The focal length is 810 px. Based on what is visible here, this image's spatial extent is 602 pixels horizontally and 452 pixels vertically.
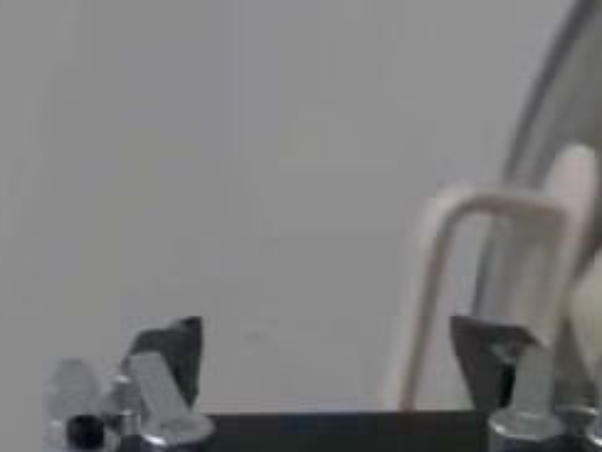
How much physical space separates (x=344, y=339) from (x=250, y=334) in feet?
0.222

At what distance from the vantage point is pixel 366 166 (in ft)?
1.917

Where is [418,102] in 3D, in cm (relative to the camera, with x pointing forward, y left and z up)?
(58.2, -8.5, 8.9)

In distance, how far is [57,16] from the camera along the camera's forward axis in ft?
1.838

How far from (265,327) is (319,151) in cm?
13.2

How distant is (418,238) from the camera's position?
23.26 inches

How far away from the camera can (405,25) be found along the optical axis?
57.7cm

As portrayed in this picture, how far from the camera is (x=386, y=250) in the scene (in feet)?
1.939

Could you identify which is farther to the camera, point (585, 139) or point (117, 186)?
point (117, 186)

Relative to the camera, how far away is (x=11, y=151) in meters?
0.566

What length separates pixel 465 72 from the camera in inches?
22.92

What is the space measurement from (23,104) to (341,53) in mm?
229

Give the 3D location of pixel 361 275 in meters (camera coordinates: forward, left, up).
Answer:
(0.592, -0.043, -0.034)

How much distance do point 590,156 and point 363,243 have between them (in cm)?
27.2

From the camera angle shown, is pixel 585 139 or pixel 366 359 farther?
pixel 366 359

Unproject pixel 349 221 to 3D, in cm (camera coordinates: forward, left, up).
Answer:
(58.8, -3.4, 0.4)

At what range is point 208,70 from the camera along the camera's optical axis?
0.572 metres

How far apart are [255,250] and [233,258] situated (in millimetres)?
17

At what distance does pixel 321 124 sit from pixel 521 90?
0.487 feet

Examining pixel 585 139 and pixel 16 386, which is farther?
pixel 16 386

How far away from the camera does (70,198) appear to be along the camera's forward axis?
57.3 cm
